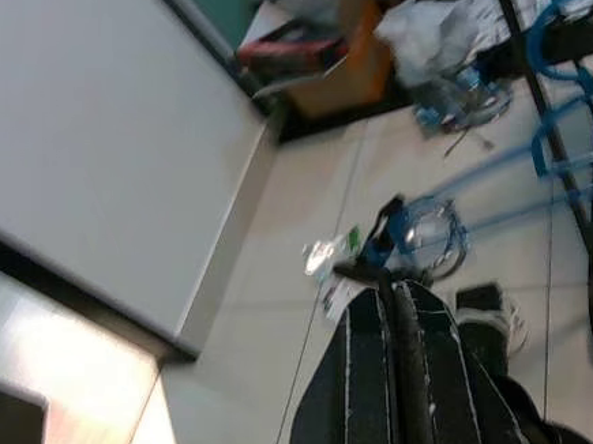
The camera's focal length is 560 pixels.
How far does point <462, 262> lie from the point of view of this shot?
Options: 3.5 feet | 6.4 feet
3.5 feet
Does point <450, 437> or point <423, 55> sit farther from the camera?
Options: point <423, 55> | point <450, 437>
point <423, 55>
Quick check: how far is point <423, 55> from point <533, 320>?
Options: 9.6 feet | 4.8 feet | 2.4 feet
2.4 feet
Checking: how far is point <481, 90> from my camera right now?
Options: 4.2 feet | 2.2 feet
4.2 feet
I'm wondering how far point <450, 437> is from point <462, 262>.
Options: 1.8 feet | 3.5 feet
3.5 feet
